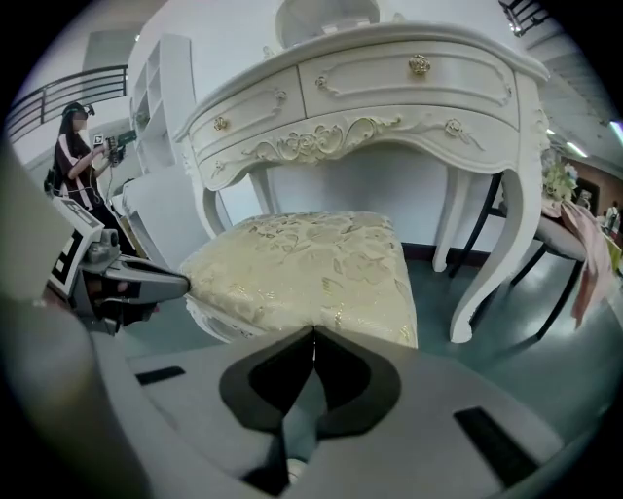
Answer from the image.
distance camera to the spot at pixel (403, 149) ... 0.470 m
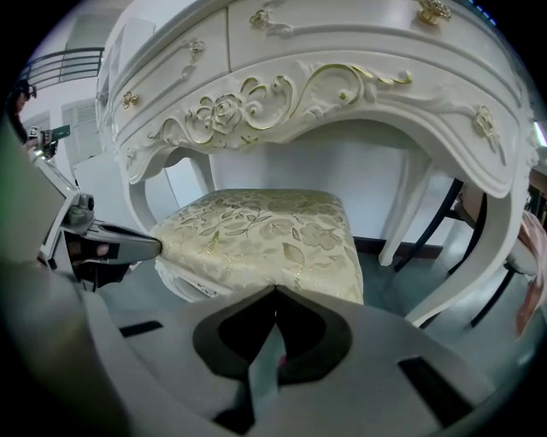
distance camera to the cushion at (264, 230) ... 0.150 m
